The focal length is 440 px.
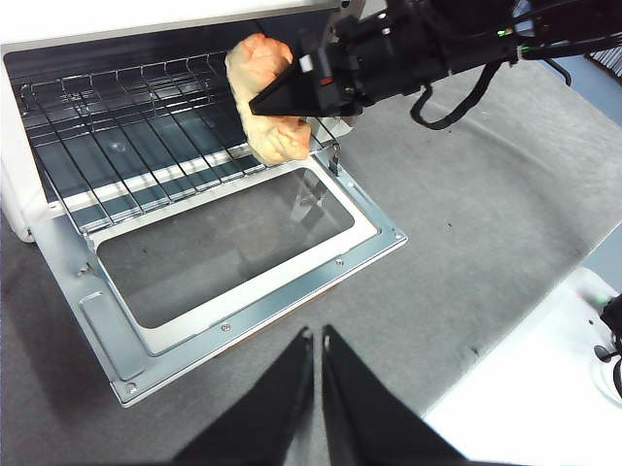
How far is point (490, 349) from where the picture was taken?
44.9cm

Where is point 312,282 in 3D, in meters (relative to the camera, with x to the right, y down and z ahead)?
(-0.005, 0.043, 0.382)

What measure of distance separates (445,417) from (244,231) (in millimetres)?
256

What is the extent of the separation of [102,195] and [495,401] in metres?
0.395

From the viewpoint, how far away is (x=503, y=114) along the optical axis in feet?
2.396

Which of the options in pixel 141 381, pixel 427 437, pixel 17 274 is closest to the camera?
pixel 427 437

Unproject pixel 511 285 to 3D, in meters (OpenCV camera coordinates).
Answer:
(0.222, 0.060, 0.509)

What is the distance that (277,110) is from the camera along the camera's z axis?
1.152 ft

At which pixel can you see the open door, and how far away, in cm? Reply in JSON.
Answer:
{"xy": [224, 262], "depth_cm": 41.9}

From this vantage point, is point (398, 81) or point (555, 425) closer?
point (398, 81)

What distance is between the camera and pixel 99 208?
0.370 m

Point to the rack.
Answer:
(117, 126)

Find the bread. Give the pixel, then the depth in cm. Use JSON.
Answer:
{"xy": [278, 139], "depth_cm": 37.2}

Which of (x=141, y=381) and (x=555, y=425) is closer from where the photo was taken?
(x=141, y=381)

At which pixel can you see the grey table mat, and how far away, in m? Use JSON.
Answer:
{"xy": [486, 214], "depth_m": 0.571}

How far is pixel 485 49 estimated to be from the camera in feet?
0.957

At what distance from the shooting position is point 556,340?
0.480m

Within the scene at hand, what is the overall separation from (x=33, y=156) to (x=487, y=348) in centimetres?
42.6

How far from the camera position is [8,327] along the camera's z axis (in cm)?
33.2

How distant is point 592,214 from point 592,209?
0.035 ft

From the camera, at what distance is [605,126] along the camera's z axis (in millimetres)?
810
